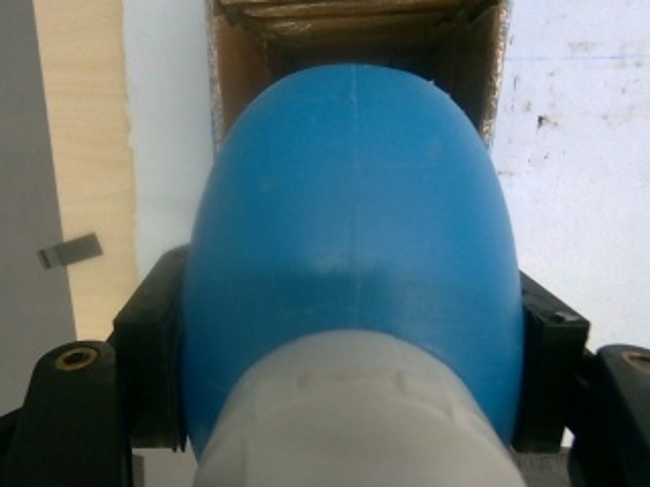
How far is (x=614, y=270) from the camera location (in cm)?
34.1

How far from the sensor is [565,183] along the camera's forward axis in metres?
0.33

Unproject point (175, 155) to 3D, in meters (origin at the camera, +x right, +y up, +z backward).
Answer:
(-0.119, 0.070, -0.342)

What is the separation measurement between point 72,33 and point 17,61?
83.3cm

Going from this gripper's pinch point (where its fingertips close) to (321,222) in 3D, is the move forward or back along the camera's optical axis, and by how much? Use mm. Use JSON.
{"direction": "back", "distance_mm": 44}

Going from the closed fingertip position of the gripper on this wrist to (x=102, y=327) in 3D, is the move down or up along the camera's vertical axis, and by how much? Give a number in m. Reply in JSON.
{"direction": "down", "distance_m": 0.073}

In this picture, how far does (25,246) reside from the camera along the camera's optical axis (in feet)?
3.45

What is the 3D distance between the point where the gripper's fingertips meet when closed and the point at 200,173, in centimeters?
25.7

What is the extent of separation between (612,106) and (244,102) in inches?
10.18

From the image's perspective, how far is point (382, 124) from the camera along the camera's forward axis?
0.08 meters

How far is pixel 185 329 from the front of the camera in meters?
0.08

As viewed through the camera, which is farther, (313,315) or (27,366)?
(27,366)

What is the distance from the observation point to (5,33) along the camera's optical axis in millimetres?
936

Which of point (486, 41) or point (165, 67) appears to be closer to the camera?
point (486, 41)

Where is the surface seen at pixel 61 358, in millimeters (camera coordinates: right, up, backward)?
(-41, -18, -65)

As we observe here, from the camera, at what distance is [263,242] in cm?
7.1

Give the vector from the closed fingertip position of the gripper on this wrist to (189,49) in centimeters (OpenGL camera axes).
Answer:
(-10.0, 15.3, -20.8)

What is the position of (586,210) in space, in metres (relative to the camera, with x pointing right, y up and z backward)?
(0.184, 0.024, -0.331)

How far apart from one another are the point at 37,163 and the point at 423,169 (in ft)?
3.87

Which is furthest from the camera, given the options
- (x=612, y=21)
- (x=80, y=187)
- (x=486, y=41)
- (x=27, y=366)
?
(x=27, y=366)

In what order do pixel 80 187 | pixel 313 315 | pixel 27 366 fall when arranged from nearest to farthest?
pixel 313 315 → pixel 80 187 → pixel 27 366

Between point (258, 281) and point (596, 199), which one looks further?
point (596, 199)

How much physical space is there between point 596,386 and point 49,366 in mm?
84

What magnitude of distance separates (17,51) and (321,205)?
120.4 cm

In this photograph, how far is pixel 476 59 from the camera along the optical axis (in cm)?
17.1

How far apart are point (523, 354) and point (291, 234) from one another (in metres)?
0.05

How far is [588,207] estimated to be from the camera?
13.03 inches
